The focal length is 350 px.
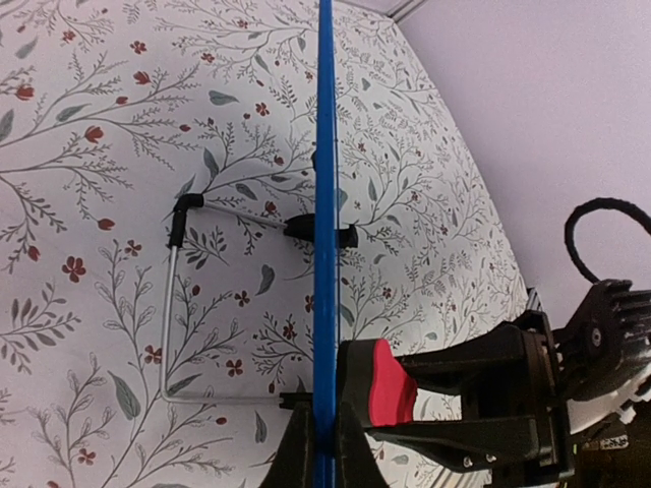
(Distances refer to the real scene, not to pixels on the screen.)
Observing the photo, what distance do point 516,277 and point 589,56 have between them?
486 millimetres

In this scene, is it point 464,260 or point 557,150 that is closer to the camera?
point 464,260

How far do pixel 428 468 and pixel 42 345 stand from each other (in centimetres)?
40.1

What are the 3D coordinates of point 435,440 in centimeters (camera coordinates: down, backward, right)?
(9.3, -13.6, 5.3)

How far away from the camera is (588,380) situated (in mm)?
102

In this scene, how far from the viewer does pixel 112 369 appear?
186mm

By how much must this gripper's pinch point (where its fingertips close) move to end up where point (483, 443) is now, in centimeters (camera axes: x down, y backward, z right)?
(4.1, -3.4, 7.3)

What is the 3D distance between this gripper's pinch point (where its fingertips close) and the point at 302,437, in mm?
23

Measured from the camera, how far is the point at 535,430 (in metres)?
0.124

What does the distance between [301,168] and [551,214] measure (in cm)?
59.6

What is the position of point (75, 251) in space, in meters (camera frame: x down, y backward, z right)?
(0.008, -0.192, -0.165)

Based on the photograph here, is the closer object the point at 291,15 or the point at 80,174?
the point at 80,174

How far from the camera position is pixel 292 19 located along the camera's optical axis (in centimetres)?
42.2

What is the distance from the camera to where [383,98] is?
503mm

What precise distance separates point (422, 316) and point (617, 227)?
52.7cm

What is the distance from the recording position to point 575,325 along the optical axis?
0.119m

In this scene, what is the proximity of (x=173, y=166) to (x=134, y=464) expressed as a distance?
223 mm

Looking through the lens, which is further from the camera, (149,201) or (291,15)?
(291,15)

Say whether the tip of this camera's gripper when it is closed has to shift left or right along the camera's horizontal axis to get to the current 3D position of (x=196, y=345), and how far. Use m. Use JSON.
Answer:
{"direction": "left", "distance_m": 0.090}

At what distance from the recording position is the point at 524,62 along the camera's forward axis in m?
0.572

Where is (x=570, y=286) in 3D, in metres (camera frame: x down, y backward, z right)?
(0.107, -0.650, 0.566)

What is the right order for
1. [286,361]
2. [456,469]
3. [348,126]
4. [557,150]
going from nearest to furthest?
[456,469] → [286,361] → [348,126] → [557,150]

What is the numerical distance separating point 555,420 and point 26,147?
1.221 feet

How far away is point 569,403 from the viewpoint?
13.6 cm

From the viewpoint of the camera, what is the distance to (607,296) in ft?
0.311

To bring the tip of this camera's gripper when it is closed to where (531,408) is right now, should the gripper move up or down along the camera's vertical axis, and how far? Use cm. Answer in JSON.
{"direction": "down", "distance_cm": 3.2}

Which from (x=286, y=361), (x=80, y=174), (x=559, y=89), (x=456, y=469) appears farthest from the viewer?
(x=559, y=89)
